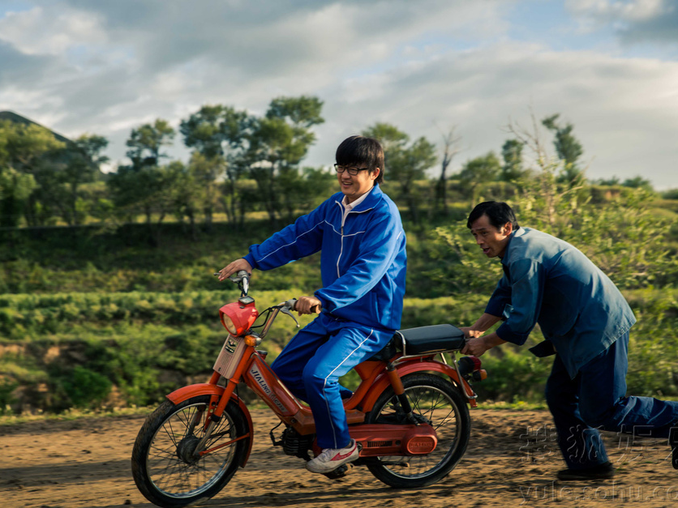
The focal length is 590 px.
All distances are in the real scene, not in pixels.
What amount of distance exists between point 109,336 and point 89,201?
2646 centimetres

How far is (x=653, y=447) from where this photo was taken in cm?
461

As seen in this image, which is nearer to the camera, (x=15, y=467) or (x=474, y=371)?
(x=474, y=371)

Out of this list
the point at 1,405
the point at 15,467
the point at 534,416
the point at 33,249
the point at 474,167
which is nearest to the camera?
the point at 15,467

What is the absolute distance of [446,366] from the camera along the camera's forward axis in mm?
4045

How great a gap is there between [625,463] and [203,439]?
2.99 metres

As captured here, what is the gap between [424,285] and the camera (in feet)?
97.7

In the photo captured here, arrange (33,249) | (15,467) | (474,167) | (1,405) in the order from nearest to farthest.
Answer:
(15,467), (1,405), (33,249), (474,167)

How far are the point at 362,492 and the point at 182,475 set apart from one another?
117cm

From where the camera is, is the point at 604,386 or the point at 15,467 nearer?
the point at 604,386

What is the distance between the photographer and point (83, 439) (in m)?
5.99

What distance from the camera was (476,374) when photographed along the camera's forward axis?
3.94 metres

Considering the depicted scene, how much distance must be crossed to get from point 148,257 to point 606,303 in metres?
35.5

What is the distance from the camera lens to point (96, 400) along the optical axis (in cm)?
1481

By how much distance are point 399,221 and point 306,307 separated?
35.6 inches

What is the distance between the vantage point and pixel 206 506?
3.59 meters

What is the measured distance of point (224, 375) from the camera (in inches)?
139

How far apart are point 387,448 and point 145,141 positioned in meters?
43.4

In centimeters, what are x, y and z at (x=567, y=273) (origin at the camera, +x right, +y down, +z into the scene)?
(138, 12, 358)

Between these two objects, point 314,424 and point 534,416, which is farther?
point 534,416

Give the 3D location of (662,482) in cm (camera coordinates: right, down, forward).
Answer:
(203, 144, 375)

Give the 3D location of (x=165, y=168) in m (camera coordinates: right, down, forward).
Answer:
(-11.95, -5.88, 40.48)

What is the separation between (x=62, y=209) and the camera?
40.5m
